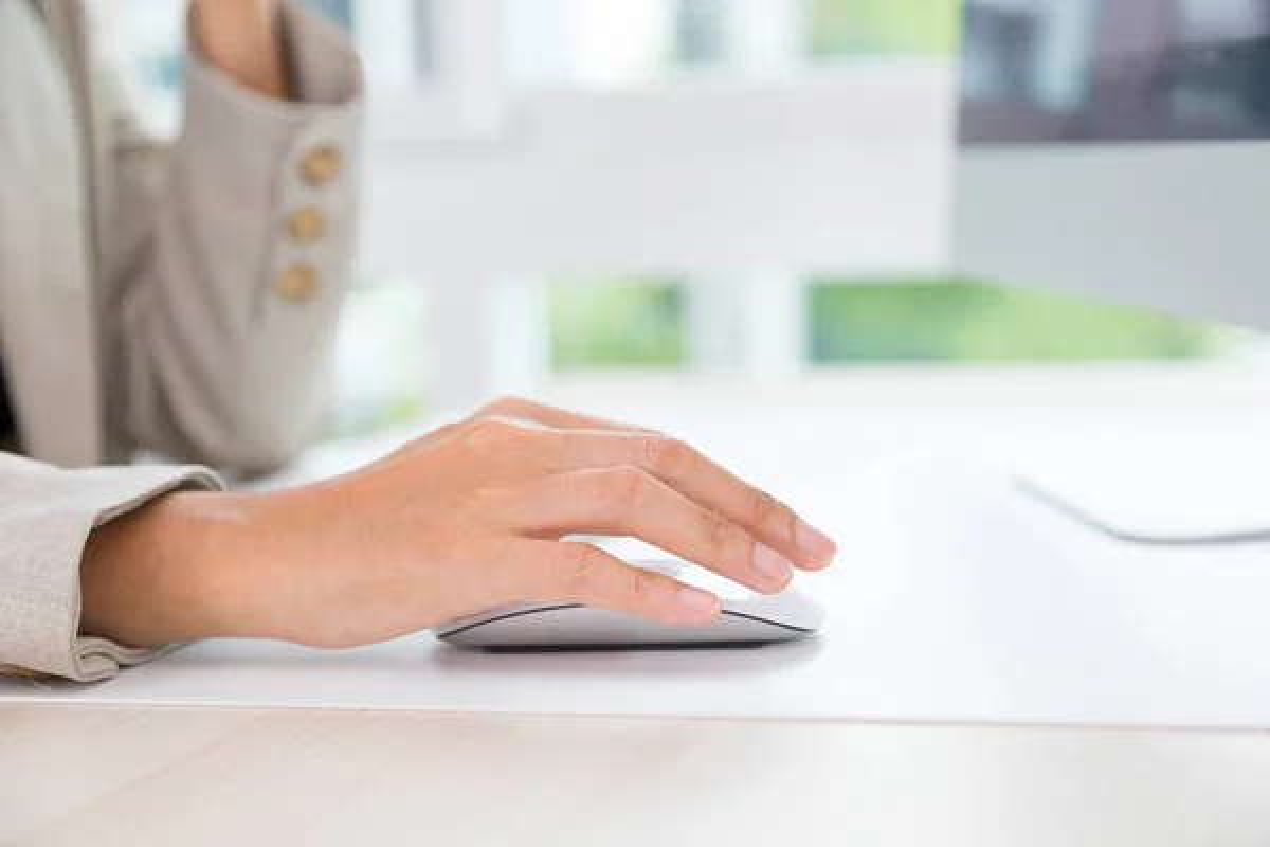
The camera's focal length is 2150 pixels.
the white computer mouse seen at (633,629) range from camera: 0.606 m
the white computer mouse seen at (633,629) longest dimension: 0.110 m
